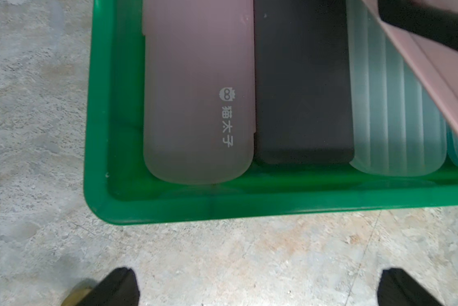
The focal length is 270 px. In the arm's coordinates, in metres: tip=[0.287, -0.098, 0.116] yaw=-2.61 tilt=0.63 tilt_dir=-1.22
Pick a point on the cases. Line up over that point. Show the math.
Cases: pixel (393, 113)
Where the gripper would land: (240, 220)
Offset right in the image ≈ 0.111 m
Offset up in the image ≈ 0.072 m
Image right, in the arm's axes = (cos(yaw), sin(yaw)) = (cos(-2.61), sin(-2.61)) = (-0.862, -0.507)
Image up, in the arm's axes = (-sin(yaw), cos(yaw)) = (0.507, -0.862)
Move = offset right × image right + offset up × image up = 0.111 × (-0.862, -0.507) + 0.072 × (0.507, -0.862) = (-0.059, -0.118) m
Goal = tip + move = (0.287, -0.098) + (-0.059, -0.118) = (0.228, -0.216) m
Length of the move = √((-0.059)² + (-0.118)²) = 0.132 m
Already lined up (within 0.02 m)? 0.132 ≥ 0.02, so no
